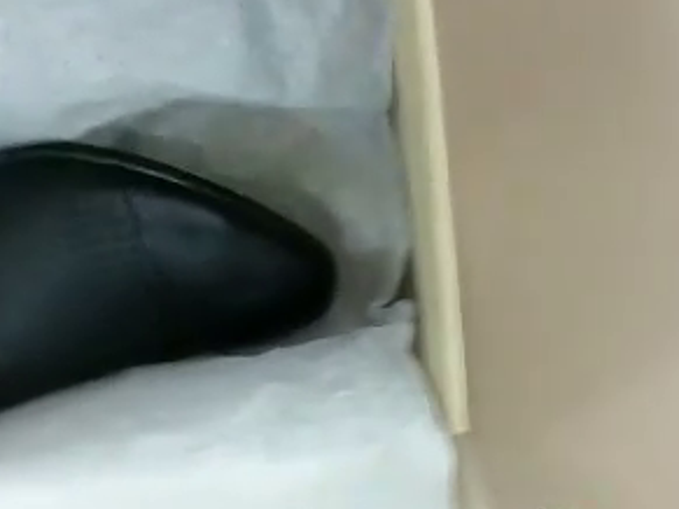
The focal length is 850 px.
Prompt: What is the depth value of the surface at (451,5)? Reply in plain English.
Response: From the look of it, the surface at (451,5) is 22.0 cm from the camera.

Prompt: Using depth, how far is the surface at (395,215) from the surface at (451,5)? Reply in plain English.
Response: Measured in 3D, the distance from the surface at (395,215) to the surface at (451,5) is 6.3 cm.

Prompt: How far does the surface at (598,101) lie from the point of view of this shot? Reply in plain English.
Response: The camera sees the surface at (598,101) at a depth of 22.9 cm.

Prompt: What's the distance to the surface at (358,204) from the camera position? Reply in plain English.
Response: The estimated depth of the surface at (358,204) from the camera is 24.6 cm.

